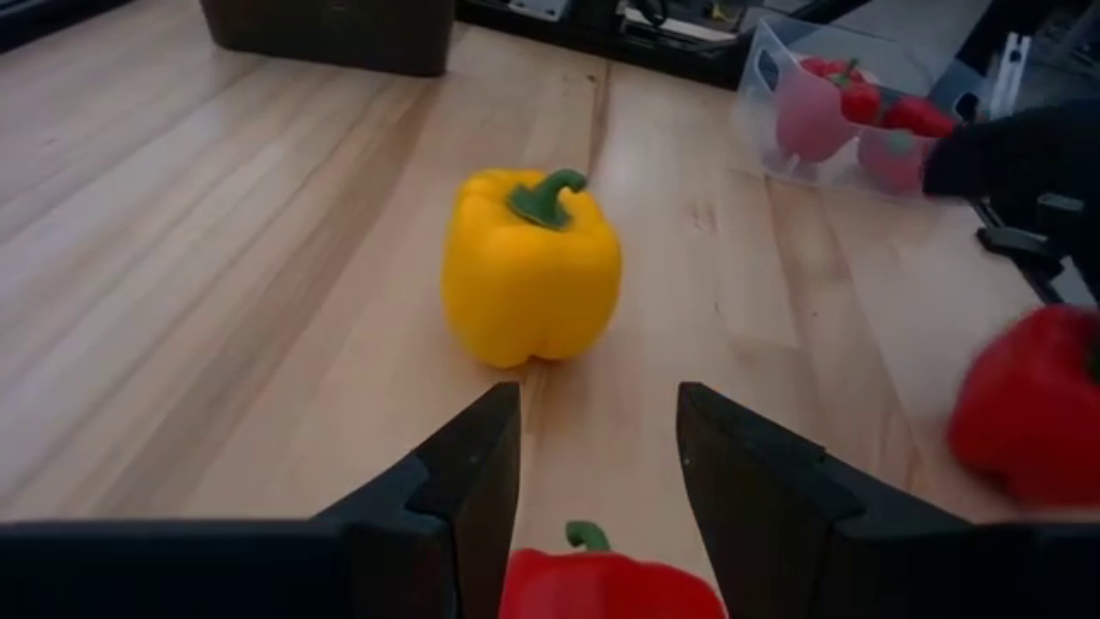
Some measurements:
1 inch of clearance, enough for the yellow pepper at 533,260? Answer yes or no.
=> No.
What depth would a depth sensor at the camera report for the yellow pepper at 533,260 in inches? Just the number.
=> 8.0
